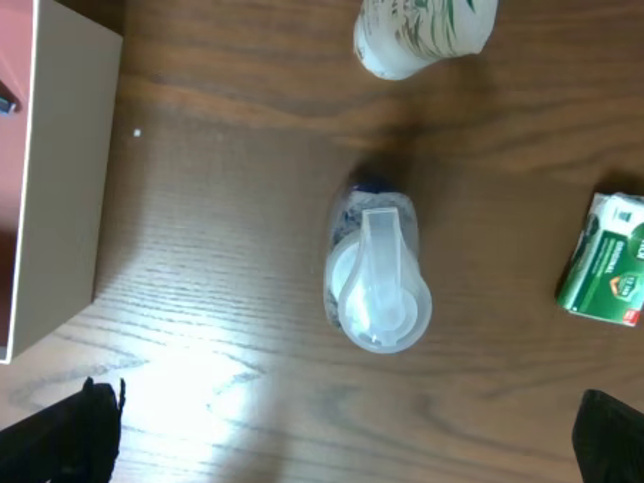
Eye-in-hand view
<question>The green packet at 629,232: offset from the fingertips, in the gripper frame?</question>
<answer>19.2 cm right, 4.5 cm down, 22.0 cm forward</answer>
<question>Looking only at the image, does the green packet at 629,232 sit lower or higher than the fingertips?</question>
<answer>higher</answer>
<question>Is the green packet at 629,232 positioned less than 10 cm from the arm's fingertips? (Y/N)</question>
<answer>N</answer>
